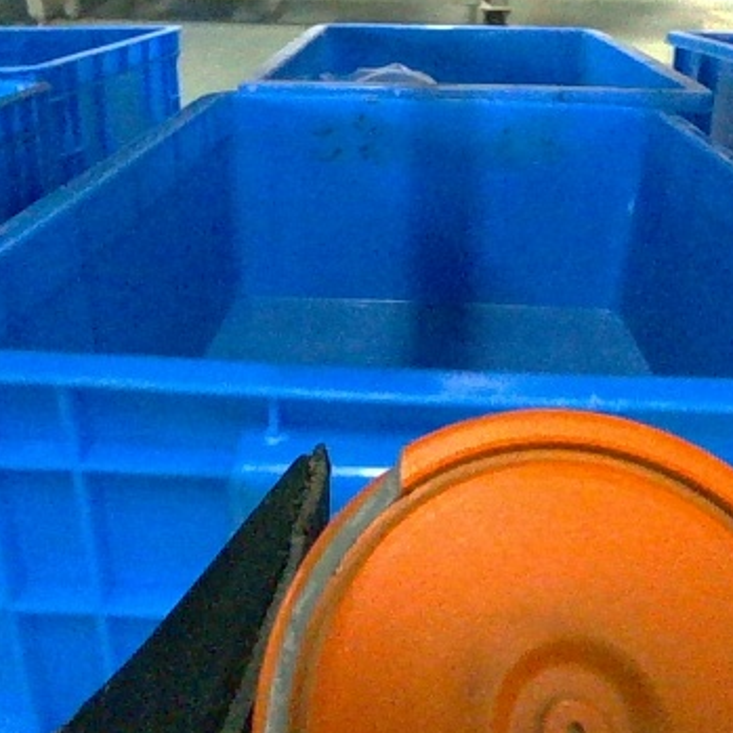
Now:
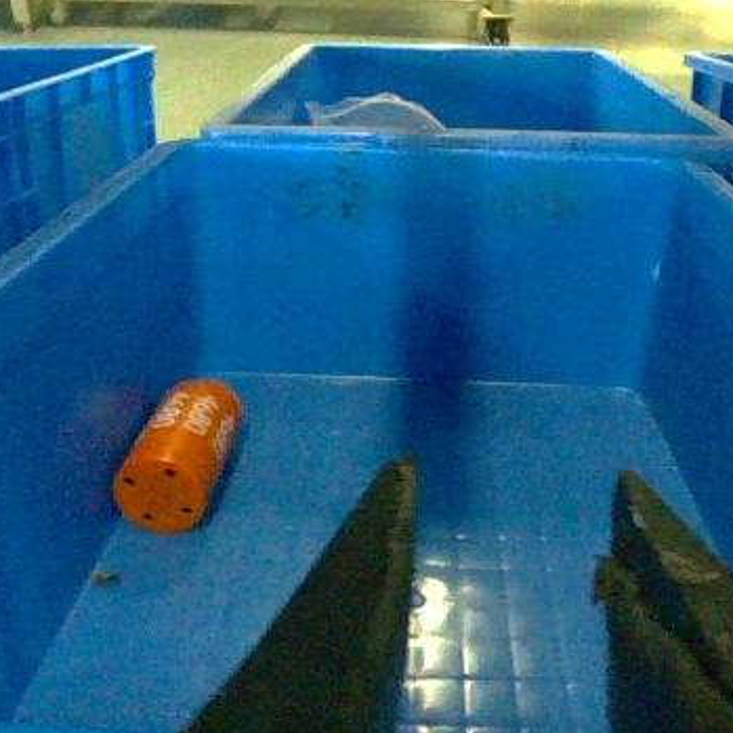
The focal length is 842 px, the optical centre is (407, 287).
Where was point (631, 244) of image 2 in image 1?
[609, 181]
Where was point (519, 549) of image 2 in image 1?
hidden
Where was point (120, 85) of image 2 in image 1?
[152, 59]
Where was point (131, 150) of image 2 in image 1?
[161, 120]
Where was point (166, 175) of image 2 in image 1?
[213, 118]
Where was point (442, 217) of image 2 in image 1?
[447, 158]
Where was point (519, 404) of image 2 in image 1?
[514, 320]
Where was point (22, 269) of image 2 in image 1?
[119, 169]
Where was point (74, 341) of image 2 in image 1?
[152, 237]
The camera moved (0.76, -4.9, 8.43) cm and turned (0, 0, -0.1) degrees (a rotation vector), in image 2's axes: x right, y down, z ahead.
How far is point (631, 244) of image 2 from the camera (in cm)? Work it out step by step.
In image 1: (609, 181)
Lens distortion: small
Corrected for the turn = (609, 181) rotated by (0, 0, 0.1) degrees = (609, 181)
Shift in y = 181 - 244 = -63 px
Pixels from centre = 181 - 287 = -106 px
Depth = (focal length × move down - pixels from centre × move ahead) / shift = (842 × (-4.9) - (-106) × 8.43) / (-63) = (-4125.8 - (-893.58)) / (-63) = -3232.22 / (-63) = 51.3 cm
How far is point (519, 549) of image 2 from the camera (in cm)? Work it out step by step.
In image 1: hidden, so can't triangulate
Depth by eye ≈ 41.4 cm
